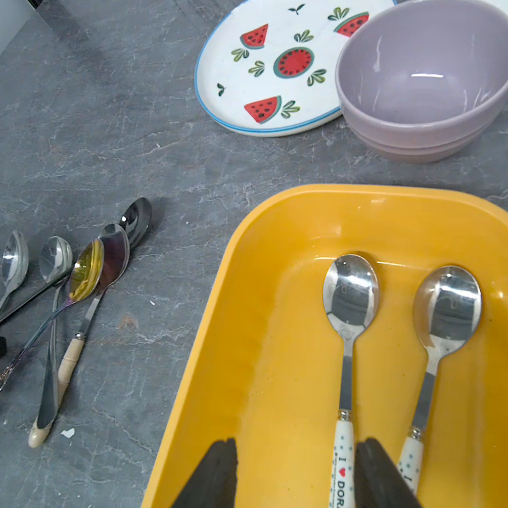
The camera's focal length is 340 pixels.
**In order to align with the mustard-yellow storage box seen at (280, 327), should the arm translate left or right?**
left

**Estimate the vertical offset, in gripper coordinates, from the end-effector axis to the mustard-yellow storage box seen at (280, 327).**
2.2 in down

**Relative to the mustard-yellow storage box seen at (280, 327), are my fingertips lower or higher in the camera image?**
lower

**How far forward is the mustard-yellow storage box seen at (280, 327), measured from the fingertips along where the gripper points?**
~5.2 in

